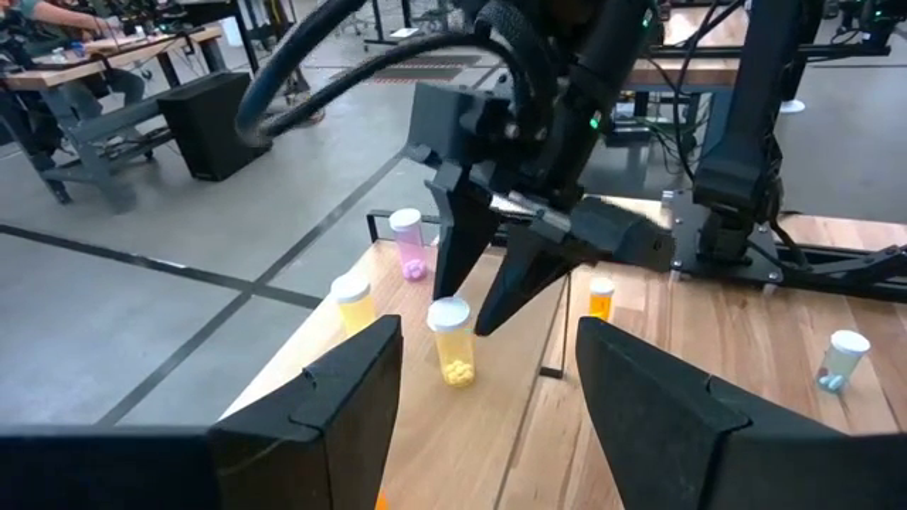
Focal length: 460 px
Which direction on screen, down or up, brings the yellow medicine bottle near (448, 310) to the pink bottle near (407, 217)? Up
Is the yellow medicine bottle near (448, 310) narrow enough for the robot's fingers, which open to 2.1 inches? Yes
